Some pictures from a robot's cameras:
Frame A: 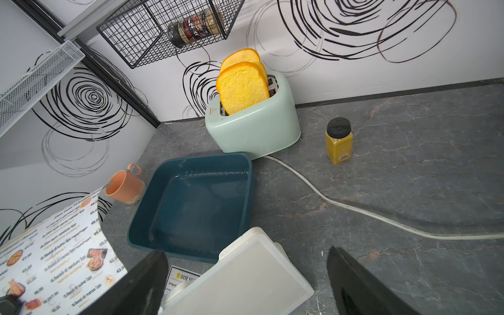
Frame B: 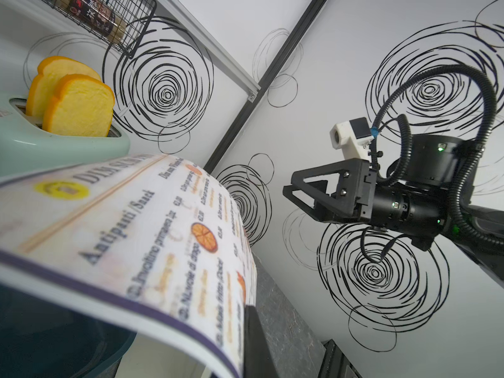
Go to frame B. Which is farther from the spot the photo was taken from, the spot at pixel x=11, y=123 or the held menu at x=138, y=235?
The spot at pixel x=11, y=123
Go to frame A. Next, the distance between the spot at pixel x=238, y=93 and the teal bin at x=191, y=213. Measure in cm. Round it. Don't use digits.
Thirty-four centimetres
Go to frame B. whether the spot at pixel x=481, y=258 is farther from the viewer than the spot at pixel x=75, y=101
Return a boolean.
False
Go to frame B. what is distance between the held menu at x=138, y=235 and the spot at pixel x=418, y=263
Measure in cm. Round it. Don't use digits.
Seventy-one centimetres
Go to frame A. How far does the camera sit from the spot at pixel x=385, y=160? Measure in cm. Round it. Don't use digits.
Thirty-nine centimetres
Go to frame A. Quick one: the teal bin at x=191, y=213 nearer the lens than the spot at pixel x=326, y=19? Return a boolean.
False
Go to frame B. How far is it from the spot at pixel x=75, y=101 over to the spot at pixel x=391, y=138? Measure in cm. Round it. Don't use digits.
Seventy-one centimetres
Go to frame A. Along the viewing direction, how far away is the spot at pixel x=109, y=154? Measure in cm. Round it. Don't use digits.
Seventy-five centimetres
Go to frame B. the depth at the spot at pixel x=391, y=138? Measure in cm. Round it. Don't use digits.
Sixty centimetres
